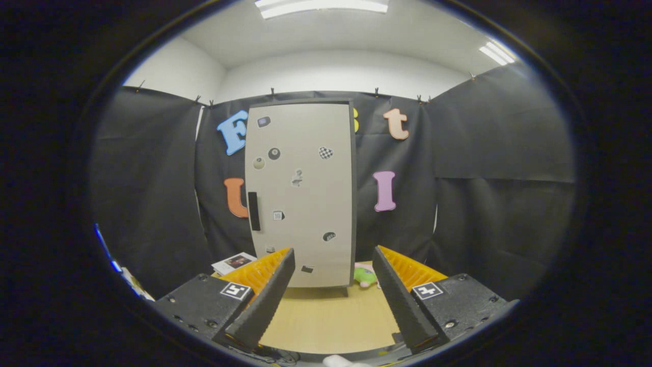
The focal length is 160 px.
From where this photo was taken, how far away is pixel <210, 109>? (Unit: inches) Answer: 41 in.
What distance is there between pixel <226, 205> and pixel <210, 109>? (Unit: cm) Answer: It's about 104 cm.
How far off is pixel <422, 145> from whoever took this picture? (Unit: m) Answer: Pixel <422, 145> sits about 1.13 m away.
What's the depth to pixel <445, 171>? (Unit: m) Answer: Somewhere near 0.97 m.
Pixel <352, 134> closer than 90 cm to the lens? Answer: Yes
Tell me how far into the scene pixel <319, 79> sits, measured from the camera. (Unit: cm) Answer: Close to 114 cm.
